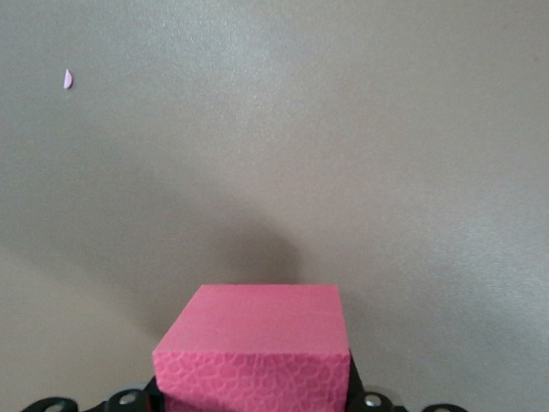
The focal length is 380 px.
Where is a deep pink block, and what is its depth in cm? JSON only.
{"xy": [251, 359], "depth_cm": 11.4}
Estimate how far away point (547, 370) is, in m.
0.202
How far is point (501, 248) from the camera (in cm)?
19.1
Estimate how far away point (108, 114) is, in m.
0.187
